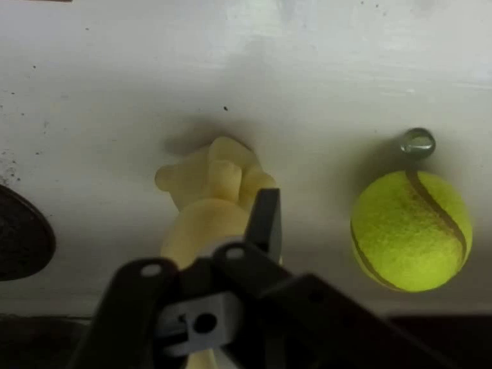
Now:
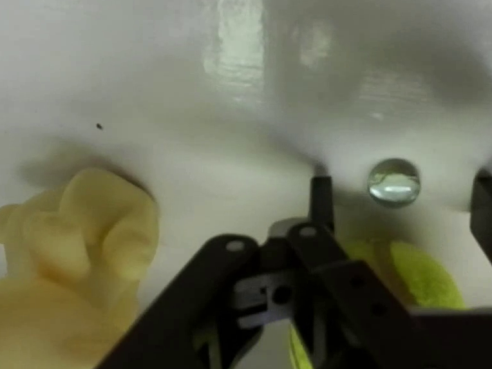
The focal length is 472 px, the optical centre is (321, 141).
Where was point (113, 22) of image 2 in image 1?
[246, 39]
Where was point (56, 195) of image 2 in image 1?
[202, 155]
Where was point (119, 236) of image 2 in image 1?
[254, 177]
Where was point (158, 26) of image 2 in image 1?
[276, 40]
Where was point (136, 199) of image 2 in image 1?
[250, 156]
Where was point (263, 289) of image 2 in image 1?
on the gripper
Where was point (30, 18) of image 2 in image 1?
[192, 40]
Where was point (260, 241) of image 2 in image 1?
[326, 184]
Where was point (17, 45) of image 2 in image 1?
[180, 57]
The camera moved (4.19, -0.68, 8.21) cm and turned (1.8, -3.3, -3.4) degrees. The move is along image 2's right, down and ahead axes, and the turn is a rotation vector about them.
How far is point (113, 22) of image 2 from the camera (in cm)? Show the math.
Same point in image 1: (246, 39)
Lens distortion: small
Corrected for the turn = (246, 39) rotated by (-1.8, 3.3, 3.4) degrees = (280, 52)
Parallax in x = 280 - 113 = 167 px
Pixels from centre = 280 - 321 = -41 px
Depth = (focal length × move right - pixels from centre × move ahead) / parallax = (472 × 4.19 - (-41) × 8.21) / 167 = (1977.68 - (-336.61)) / 167 = 2314.29 / 167 = 13.9 cm
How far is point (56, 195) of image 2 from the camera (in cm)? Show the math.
Same point in image 1: (202, 155)
Lens distortion: small
Corrected for the turn = (202, 155) rotated by (-1.8, 3.3, 3.4) degrees = (229, 163)
Parallax in x = 229 - 56 = 173 px
Pixels from centre = 229 - 321 = -92 px
Depth = (focal length × move right - pixels from centre × move ahead) / parallax = (472 × 4.19 - (-92) × 8.21) / 173 = (1977.68 - (-755.32)) / 173 = 2733 / 173 = 15.8 cm
